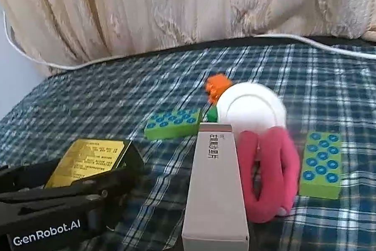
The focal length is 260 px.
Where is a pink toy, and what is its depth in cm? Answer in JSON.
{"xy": [270, 177], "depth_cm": 17.4}
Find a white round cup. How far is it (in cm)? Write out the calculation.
Position in the image: (251, 109)
Edge pixels: (216, 117), (280, 100)
Apparent size = sqrt((280 - 216)**2 + (117 - 100)**2) = 66 px
True size ~ 5.2 cm
Distance from the camera = focal length * true size / apparent size = 260 * 5.2 / 66 = 20.5 cm
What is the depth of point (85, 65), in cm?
59.6
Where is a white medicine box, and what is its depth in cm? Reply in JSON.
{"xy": [215, 202], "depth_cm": 9.7}
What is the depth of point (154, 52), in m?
0.527
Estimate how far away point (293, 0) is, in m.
0.357
